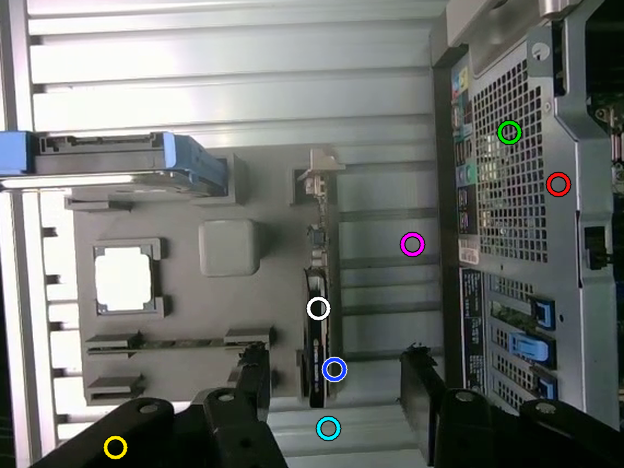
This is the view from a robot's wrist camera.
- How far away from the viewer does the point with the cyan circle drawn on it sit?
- 14.4 inches
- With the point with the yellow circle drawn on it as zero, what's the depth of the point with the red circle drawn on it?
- 4.9 inches
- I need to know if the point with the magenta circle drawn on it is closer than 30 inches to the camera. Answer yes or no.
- Yes
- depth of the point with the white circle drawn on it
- 11.1 inches
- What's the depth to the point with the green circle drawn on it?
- 10.1 inches
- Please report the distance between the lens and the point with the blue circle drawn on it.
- 13.3 inches
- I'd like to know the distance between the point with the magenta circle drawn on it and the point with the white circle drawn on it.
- 4.7 inches
